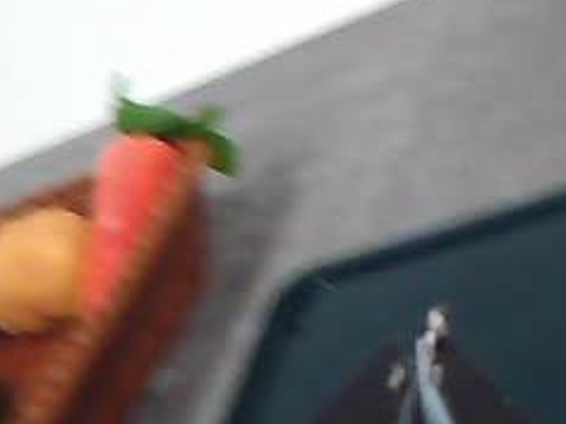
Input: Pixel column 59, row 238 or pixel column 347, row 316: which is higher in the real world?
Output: Pixel column 59, row 238.
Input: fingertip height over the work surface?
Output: Approximately 17.5cm.
